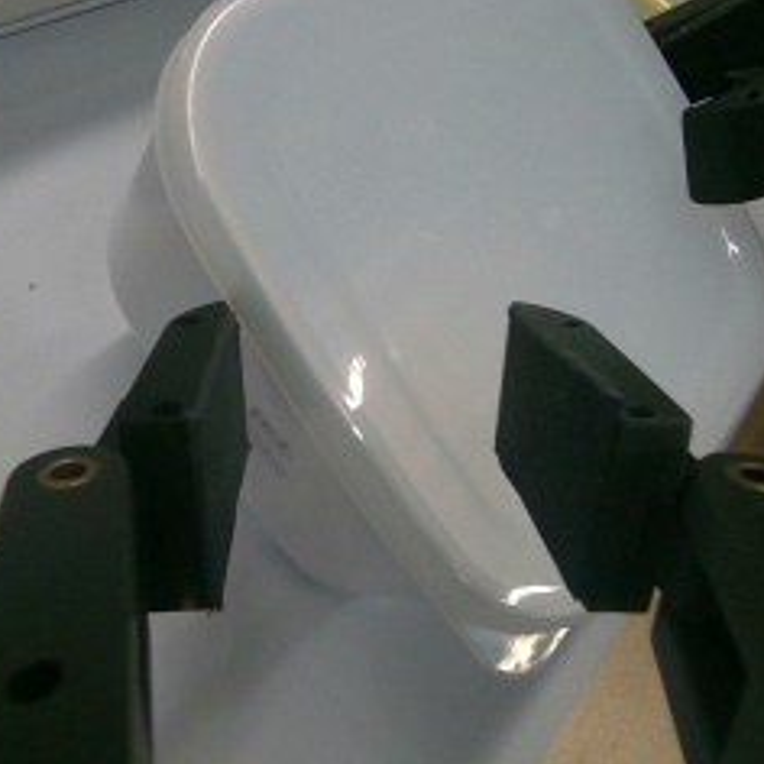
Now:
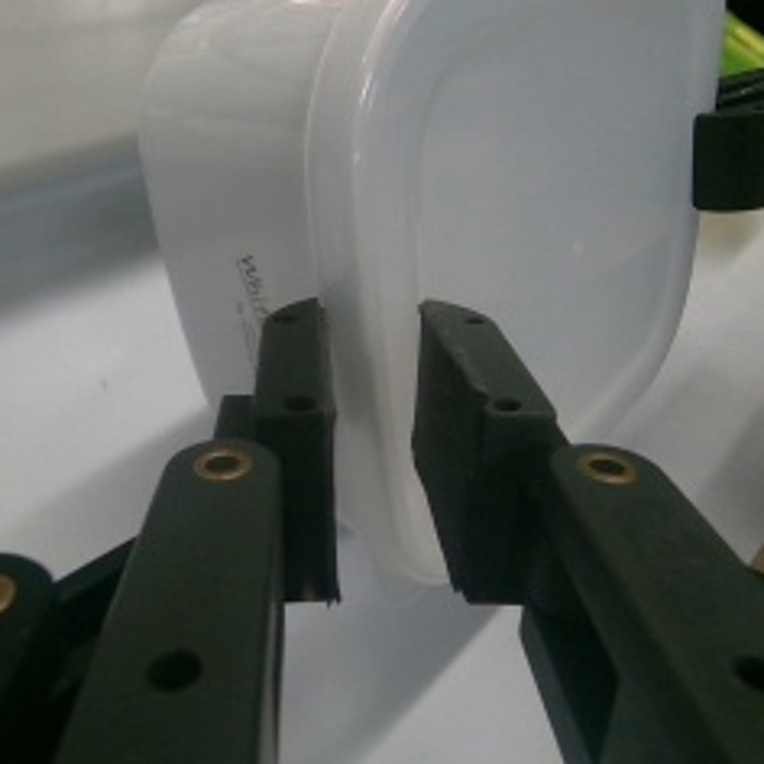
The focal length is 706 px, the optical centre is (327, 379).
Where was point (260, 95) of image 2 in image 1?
out of view
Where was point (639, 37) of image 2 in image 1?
out of view
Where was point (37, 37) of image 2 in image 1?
out of view
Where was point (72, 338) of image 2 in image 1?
out of view
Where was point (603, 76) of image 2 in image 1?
out of view
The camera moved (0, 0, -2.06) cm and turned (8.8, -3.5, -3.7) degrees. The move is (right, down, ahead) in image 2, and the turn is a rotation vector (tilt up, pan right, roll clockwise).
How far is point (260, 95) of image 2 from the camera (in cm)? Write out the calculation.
Match in image 1: out of view, so can't triangulate
Estimated depth: about 11.6 cm
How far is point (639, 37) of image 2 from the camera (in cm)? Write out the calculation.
Match in image 1: out of view, so can't triangulate
Estimated depth: about 14.7 cm
